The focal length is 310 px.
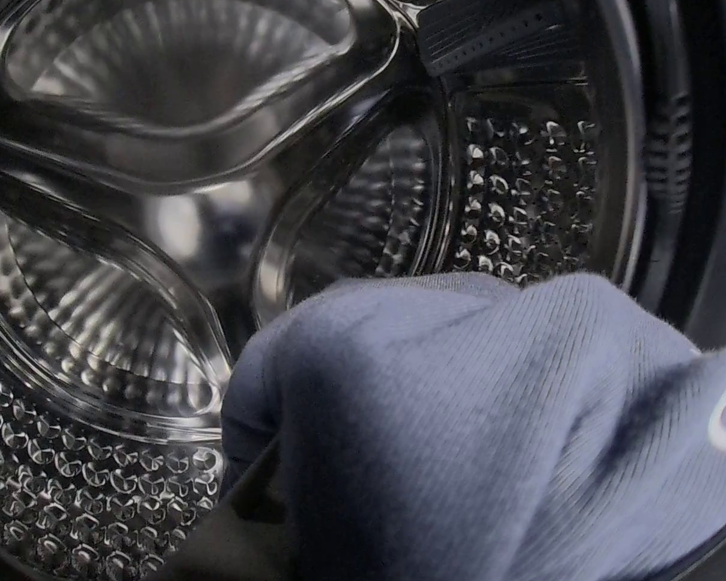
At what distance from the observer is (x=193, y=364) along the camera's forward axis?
0.262m

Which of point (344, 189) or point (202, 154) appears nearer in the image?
point (202, 154)

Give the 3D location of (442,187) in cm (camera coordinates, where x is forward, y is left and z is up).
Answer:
(31.9, -8.6, 10.9)

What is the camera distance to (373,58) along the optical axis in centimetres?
23.0

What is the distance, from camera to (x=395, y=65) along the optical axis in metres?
0.240

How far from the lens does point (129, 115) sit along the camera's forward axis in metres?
0.163

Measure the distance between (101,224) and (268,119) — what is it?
0.495 ft

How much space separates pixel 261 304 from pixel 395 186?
179 mm

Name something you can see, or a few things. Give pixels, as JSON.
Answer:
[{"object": "drum", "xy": [165, 59]}]

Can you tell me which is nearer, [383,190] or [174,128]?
[174,128]

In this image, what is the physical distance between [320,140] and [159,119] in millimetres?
126

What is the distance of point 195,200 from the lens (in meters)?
0.202

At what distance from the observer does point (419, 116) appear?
278mm

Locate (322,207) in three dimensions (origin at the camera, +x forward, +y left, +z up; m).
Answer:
(0.260, 0.035, 0.071)

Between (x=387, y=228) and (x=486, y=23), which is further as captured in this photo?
(x=387, y=228)

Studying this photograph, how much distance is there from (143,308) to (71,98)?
0.571 ft

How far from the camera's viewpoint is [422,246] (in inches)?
13.73

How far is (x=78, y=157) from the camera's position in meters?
0.158
